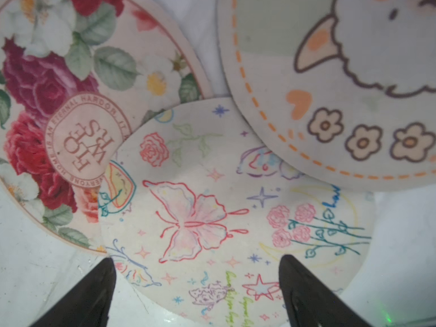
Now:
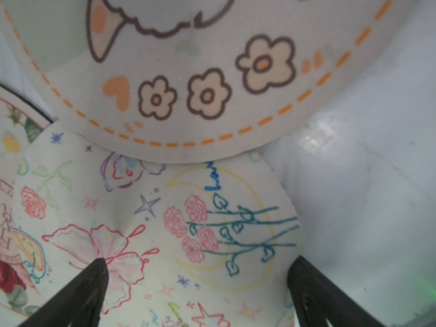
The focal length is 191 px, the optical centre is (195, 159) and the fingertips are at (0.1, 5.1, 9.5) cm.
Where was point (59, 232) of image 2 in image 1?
[165, 184]
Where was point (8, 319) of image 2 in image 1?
[24, 230]
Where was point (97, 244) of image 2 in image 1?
[196, 208]
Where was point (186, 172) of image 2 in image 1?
[313, 187]
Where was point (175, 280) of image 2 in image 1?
[247, 256]
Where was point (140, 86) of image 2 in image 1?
[318, 109]
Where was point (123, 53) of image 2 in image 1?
[321, 77]
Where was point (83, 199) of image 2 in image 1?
[210, 169]
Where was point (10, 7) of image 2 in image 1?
out of view
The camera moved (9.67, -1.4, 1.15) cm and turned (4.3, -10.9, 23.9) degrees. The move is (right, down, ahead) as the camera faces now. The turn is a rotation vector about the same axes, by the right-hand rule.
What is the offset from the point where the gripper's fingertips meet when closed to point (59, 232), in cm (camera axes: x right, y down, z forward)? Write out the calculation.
In image 1: (165, 184)
Lens distortion: small
Without the rotation = (165, 184) rotated by (-4.3, 10.9, -23.9) degrees = (216, 201)
Disparity in x = 216 − 59 = 157 px
Pixels from centre = 216 − 195 = 21 px
Depth = (focal length × move right − pixels from centre × move ahead) / disparity = (191 × 9.67 − 21 × 1.15) / 157 = (1846.97 − 24.15) / 157 = 1822.82 / 157 = 11.6 cm
Right of the camera ≈ -8.3 cm
Down from the camera ≈ 4.2 cm
From the fingertips = (right, down, depth) − fingertips = (-8.3, 4.2, 11.6) − (0.1, 5.1, 9.5) = (-8.4, -0.9, 2.1) cm
Would closing now pinch that exact spot? no
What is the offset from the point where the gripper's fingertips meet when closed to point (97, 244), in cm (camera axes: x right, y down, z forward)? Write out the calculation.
In image 1: (196, 208)
Lens distortion: small
Without the rotation = (196, 208) rotated by (-4.3, 10.9, -23.9) degrees = (256, 212)
Disparity in x = 256 − 97 = 159 px
Pixels from centre = 256 − 195 = 61 px
Depth = (focal length × move right − pixels from centre × move ahead) / disparity = (191 × 9.67 − 61 × 1.15) / 159 = (1846.97 − 70.15) / 159 = 1776.82 / 159 = 11.2 cm
Right of the camera ≈ -5.8 cm
Down from the camera ≈ 4.7 cm
From the fingertips = (right, down, depth) − fingertips = (-5.8, 4.7, 11.2) − (0.1, 5.1, 9.5) = (-5.9, -0.4, 1.7) cm
Would closing now pinch that exact spot? no
